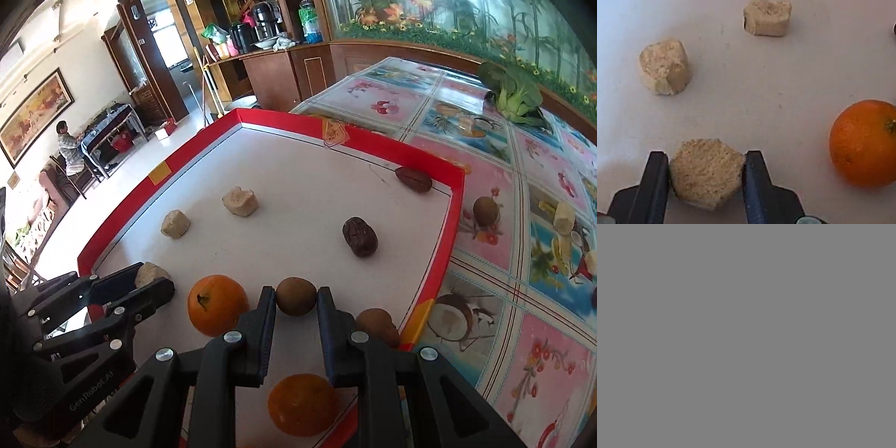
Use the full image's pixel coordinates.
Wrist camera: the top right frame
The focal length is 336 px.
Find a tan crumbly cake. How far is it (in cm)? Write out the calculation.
Location: (705, 173)
Edge pixels: (670, 169), (741, 178)
Size in the image = sqrt((741 - 670)**2 + (178 - 169)**2) = 72 px
Real size ~ 2.5 cm
Distance from the camera = focal length * real size / size in the image = 336 * 2.5 / 72 = 11.7 cm
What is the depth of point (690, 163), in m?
0.112
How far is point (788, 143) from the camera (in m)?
0.138
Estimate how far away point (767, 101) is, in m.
0.151
